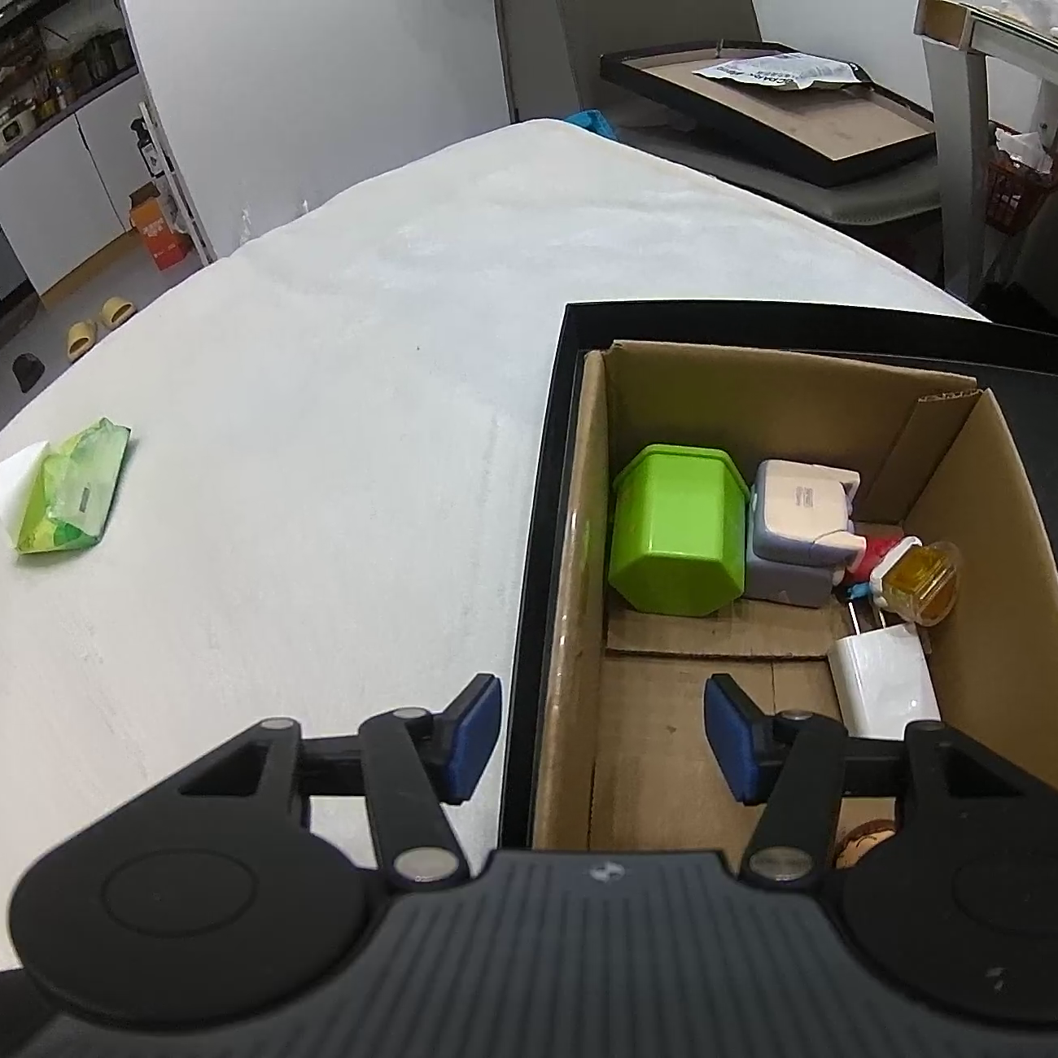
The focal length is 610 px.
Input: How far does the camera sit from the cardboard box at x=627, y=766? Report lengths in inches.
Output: 9 in.
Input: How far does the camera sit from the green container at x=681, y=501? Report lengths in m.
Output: 0.22 m.
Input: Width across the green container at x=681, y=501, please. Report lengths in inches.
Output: 2 in.
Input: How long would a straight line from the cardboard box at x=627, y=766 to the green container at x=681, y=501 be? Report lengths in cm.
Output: 10 cm.
